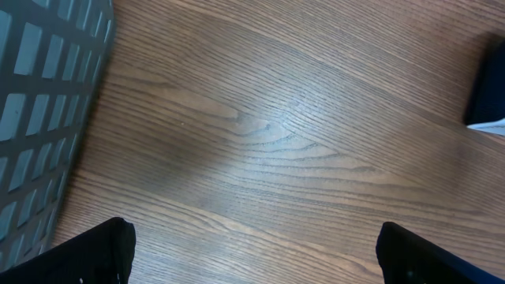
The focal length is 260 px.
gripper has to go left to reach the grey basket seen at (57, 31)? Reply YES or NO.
YES
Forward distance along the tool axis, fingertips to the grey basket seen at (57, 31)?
8.8 cm forward.
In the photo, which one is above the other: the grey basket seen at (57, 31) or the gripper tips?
The grey basket seen at (57, 31).
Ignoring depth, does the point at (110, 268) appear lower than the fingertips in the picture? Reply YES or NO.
YES.
